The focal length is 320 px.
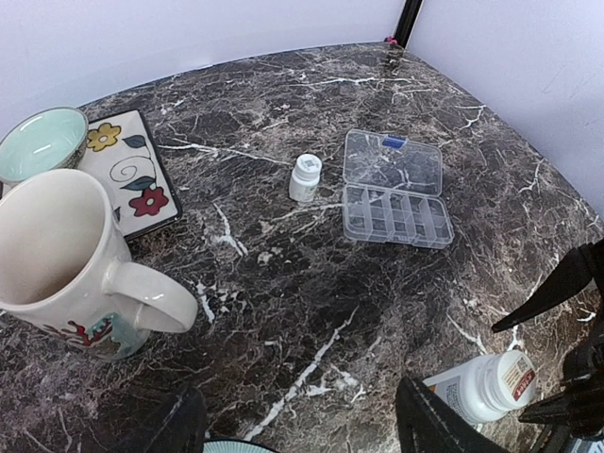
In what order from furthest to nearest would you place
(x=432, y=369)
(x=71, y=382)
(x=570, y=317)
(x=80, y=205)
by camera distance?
(x=570, y=317) > (x=432, y=369) > (x=71, y=382) > (x=80, y=205)

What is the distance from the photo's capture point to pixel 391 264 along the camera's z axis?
0.321 m

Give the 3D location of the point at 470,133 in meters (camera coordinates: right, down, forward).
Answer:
(0.315, -0.168, 0.504)

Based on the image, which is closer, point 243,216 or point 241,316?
point 241,316

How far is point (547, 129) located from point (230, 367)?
760mm

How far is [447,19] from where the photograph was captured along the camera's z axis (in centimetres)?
63.1

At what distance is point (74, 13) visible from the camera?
318 mm

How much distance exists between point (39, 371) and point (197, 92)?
1.383ft

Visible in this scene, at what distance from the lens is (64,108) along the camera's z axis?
29.5 cm

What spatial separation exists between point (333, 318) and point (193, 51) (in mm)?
496

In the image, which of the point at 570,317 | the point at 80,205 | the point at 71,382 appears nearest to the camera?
the point at 80,205

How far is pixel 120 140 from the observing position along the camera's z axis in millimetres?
359

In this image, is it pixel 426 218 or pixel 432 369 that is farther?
pixel 426 218

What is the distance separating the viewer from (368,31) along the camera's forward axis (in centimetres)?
69.4

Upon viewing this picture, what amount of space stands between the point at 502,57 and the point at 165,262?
783 mm

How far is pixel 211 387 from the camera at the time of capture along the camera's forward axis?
22.9 centimetres

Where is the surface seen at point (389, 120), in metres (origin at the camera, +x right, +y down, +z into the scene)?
(0.150, -0.169, 0.477)

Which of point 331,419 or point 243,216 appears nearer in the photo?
point 331,419

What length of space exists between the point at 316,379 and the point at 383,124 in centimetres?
37.9

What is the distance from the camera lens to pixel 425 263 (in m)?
0.328

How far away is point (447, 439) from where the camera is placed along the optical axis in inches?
2.43

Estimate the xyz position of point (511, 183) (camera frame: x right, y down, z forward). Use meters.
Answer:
(0.355, -0.072, 0.442)

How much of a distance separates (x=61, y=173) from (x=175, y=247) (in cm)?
14.9
